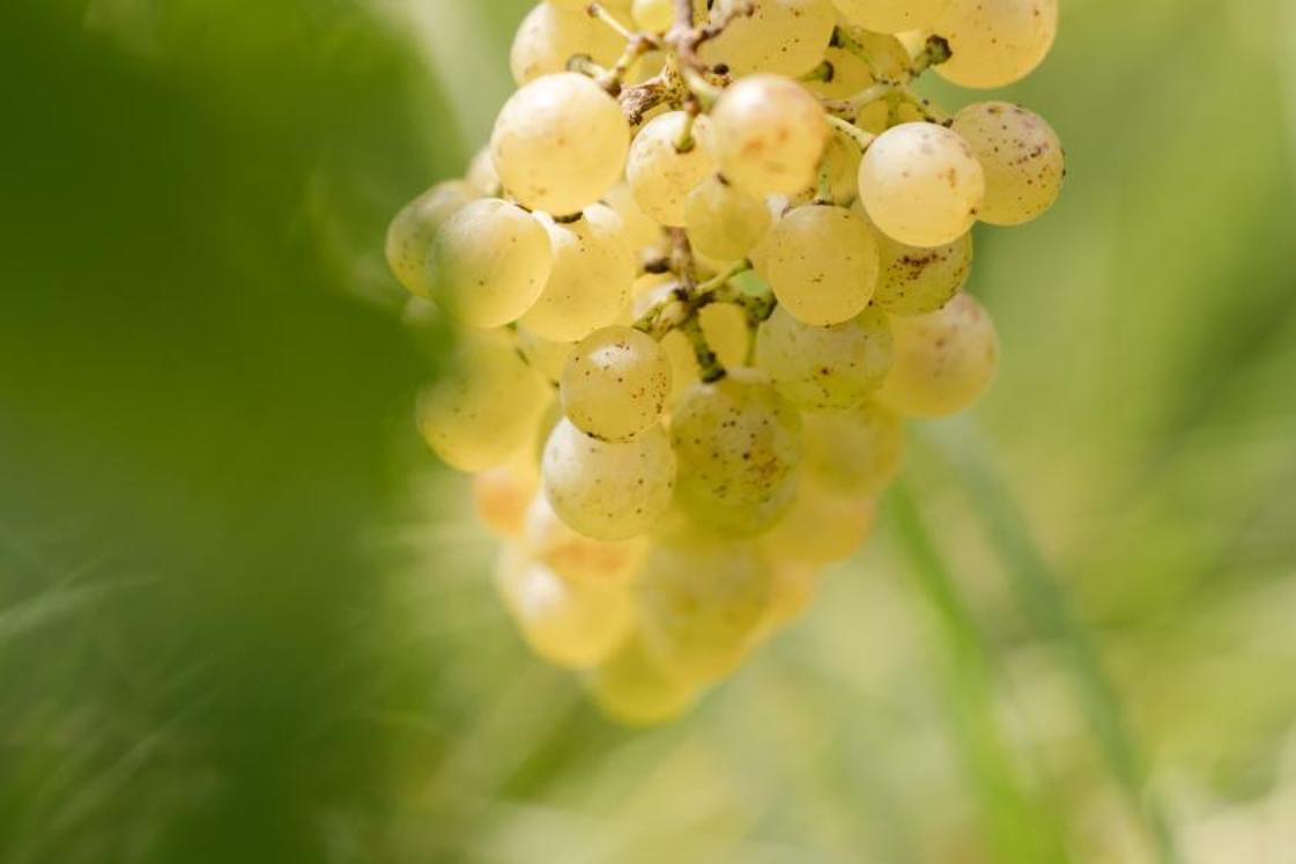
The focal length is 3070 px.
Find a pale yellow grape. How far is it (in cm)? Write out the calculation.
Location: (734, 453)
Opposite edges: (732, 375), (739, 532)
Size in pixels = sqrt((739 - 732)**2 + (532 - 375)**2) = 157 px
Actual size ~ 1.7 cm
Depth = focal length * actual size / size in pixels = 3070 * 1.7 / 157 = 33.2 cm
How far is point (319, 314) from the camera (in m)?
0.189
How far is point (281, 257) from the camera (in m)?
0.188
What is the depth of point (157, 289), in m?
0.187
